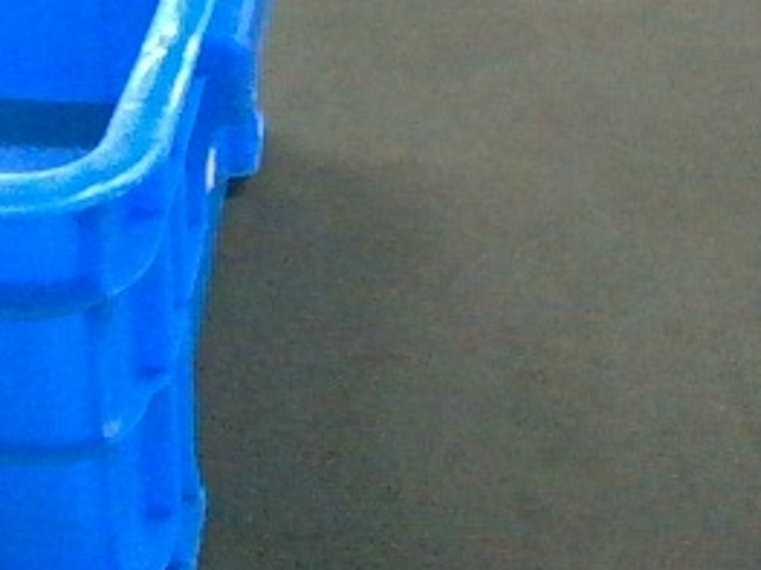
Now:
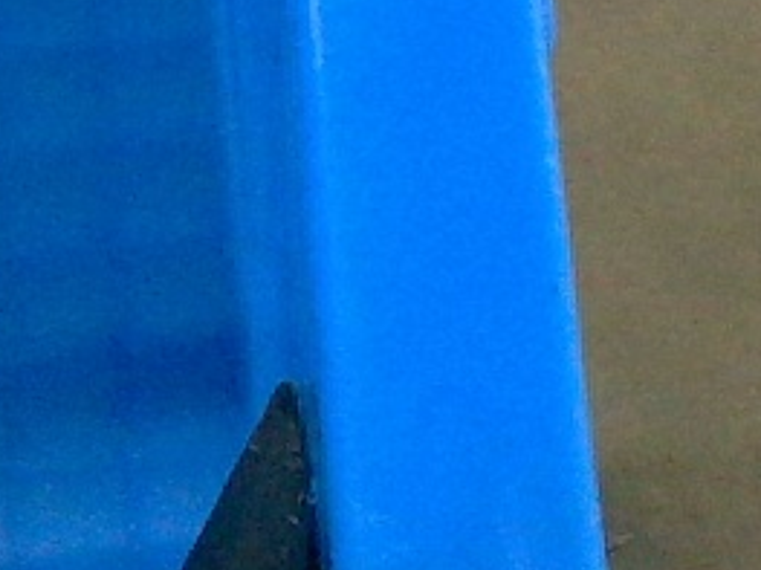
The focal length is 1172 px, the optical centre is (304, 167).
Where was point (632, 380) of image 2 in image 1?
[554, 265]
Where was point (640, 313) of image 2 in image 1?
[573, 223]
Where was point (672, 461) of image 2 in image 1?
[579, 321]
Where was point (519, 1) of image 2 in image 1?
moved
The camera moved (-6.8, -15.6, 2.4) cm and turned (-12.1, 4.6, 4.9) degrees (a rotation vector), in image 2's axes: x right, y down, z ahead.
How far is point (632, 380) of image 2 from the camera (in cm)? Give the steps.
In image 1: (554, 265)
Lens distortion: small
Corrected for the turn = (554, 265) rotated by (12.1, -4.6, -4.9) degrees = (455, -1)
Parallax in y = -1 - 380 = -381 px
Pixels from centre = -1 - 167 = -168 px
Depth = (focal length * move down - pixels from centre * move ahead) / parallax = (1172 * (-15.6) - (-168) * 2.4) / (-381) = (-18283.2 - (-403.2)) / (-381) = -17880 / (-381) = 46.9 cm
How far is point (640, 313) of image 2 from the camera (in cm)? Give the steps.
In image 1: (573, 223)
Lens distortion: small
Corrected for the turn = (573, 223) rotated by (12.1, -4.6, -4.9) degrees = (472, -44)
Parallax in y = -44 - 313 = -357 px
Pixels from centre = -44 - 167 = -211 px
Depth = (focal length * move down - pixels from centre * move ahead) / parallax = (1172 * (-15.6) - (-211) * 2.4) / (-357) = (-18283.2 - (-506.4)) / (-357) = -17776.8 / (-357) = 49.8 cm
